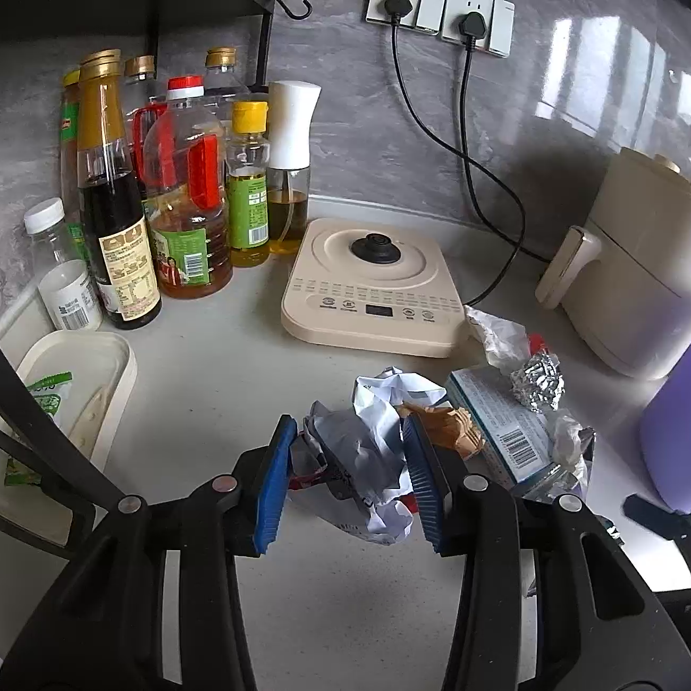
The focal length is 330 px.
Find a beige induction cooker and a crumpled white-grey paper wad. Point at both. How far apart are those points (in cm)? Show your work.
Beige induction cooker: at (375, 287), depth ~ 30.7 cm
Crumpled white-grey paper wad: at (375, 441), depth ~ 10.3 cm
Offset across the image ~ 8.5 cm
Depth offset = 30.7 - 10.3 = 20.4 cm
Distance = sqrt(offset across the image**2 + depth offset**2) = sqrt(8.5**2 + 20.4**2) = 22.1 cm
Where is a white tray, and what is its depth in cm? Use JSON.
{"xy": [77, 383], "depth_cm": 18.5}
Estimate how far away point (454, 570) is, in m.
0.156
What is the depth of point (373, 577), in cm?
15.1
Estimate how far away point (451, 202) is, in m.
0.404
